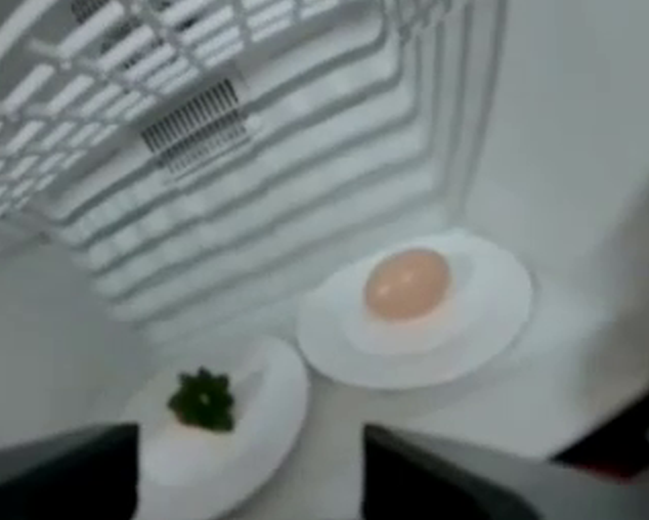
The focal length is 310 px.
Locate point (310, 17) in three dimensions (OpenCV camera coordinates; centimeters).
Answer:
(-0.1, -16.2, 18.2)

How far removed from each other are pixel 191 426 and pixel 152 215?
0.608 feet

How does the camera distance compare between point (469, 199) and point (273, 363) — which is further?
point (469, 199)

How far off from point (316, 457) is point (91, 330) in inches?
9.33

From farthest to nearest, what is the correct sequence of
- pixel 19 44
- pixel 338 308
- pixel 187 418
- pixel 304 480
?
pixel 338 308
pixel 187 418
pixel 304 480
pixel 19 44

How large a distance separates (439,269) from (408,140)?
4.82 inches

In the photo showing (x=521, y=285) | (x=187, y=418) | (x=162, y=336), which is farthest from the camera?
(x=162, y=336)

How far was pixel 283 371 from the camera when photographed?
188 millimetres

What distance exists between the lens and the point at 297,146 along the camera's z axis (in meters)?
0.25

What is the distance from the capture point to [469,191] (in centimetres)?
23.0

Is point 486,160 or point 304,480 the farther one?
point 486,160

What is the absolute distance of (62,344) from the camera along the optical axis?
0.19 metres

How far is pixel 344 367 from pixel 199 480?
0.348ft

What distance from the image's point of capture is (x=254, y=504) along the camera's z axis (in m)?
0.12

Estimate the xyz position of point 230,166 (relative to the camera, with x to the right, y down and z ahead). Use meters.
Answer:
(-0.076, -0.079, 0.245)

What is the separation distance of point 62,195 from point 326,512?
322 millimetres

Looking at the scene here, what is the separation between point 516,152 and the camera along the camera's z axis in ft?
0.54

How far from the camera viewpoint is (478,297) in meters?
0.19

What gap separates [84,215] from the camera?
0.759ft

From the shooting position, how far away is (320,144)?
0.817ft

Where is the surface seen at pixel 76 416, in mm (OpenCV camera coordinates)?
(-195, 129, 178)

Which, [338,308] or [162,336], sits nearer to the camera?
[338,308]

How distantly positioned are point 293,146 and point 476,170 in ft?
0.45
